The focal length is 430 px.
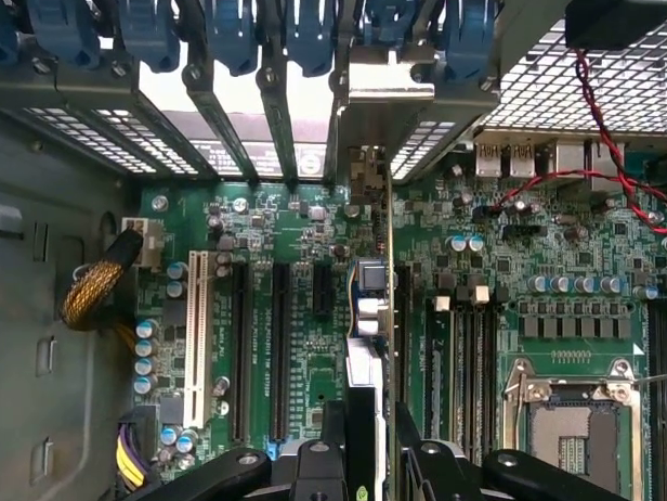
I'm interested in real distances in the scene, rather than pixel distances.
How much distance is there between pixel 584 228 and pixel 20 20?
248 mm

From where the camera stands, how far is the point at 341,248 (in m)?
0.225

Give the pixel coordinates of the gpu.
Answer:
[368,304]

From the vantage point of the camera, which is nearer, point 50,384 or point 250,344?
point 50,384

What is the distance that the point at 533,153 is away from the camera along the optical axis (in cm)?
21.9

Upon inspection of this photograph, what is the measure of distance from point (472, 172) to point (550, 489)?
0.170 m

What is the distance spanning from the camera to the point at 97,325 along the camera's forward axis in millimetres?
184

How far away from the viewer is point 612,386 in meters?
0.225

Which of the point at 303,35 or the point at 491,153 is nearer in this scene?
the point at 303,35

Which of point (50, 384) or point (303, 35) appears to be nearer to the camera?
point (303, 35)

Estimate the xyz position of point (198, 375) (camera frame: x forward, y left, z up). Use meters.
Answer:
(0.206, 0.066, -0.061)

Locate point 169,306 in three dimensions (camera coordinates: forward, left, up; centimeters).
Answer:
(21.6, 8.4, -2.9)

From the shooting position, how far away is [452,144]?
0.535 ft

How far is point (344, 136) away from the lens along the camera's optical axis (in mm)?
147

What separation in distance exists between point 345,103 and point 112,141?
9.5 centimetres

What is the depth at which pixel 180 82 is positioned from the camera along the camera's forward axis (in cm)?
12.1

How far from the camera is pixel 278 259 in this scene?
225mm

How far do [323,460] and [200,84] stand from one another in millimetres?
102
